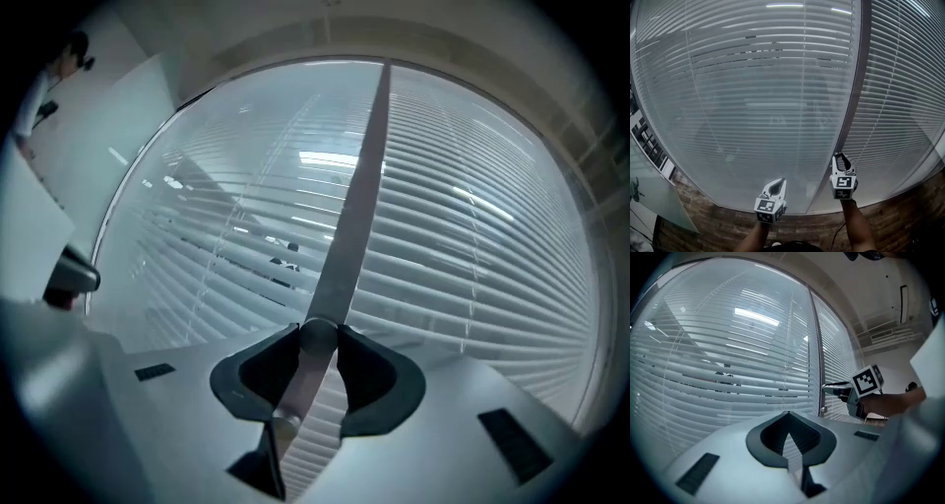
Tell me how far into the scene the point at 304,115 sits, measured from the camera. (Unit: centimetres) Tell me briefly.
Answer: 24.2 centimeters.
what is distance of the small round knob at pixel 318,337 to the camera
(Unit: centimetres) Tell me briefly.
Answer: It's about 11.1 centimeters away.
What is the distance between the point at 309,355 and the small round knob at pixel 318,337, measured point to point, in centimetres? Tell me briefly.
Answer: Around 1.9 centimeters.
